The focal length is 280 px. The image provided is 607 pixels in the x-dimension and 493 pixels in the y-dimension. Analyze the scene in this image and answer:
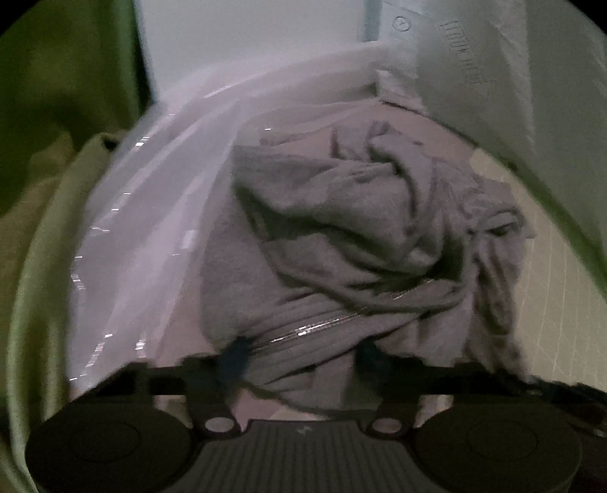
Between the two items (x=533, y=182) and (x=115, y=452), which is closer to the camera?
(x=115, y=452)

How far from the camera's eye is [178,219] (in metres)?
0.237

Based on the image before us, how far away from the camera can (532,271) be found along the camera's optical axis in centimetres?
26.8

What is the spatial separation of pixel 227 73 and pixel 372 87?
0.842 ft

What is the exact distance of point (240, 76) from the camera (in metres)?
0.281

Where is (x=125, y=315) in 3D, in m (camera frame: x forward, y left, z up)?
(0.192, 0.147, -0.035)

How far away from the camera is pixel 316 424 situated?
0.198ft

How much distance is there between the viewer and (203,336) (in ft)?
0.645

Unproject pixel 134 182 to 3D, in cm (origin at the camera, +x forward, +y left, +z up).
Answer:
(22.4, 16.5, 8.6)

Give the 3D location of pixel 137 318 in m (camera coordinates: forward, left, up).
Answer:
(0.195, 0.135, -0.037)

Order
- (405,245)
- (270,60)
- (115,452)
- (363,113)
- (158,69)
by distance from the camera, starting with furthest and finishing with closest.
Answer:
(363,113)
(270,60)
(158,69)
(405,245)
(115,452)

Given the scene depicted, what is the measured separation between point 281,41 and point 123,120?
0.790 ft

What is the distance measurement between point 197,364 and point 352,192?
0.413 ft

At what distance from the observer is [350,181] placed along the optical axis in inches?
6.54

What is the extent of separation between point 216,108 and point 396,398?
327mm

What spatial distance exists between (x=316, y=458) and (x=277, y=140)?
330 mm

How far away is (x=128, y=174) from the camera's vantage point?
21.9 cm

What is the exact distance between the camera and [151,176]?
0.235 m

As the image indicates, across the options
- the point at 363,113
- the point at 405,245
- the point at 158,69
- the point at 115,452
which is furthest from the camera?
the point at 363,113

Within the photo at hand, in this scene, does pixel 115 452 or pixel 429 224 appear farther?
pixel 429 224

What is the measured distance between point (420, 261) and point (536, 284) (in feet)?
0.760

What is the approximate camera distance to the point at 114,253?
0.208 metres

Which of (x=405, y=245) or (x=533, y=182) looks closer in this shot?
(x=405, y=245)
